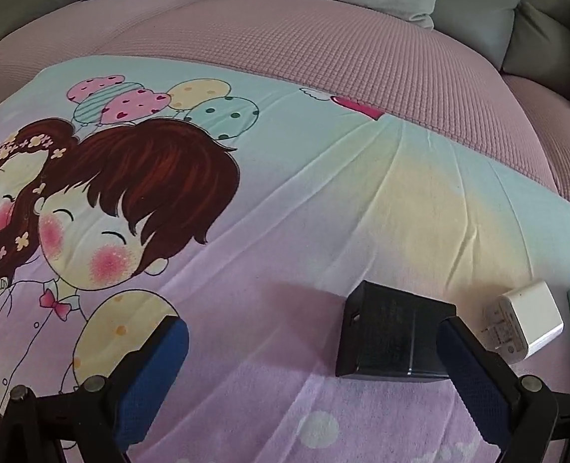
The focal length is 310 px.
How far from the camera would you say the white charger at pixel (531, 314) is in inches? 5.0 inches
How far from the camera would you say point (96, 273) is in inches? 5.8 inches
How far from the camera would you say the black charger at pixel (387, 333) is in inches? 4.6 inches
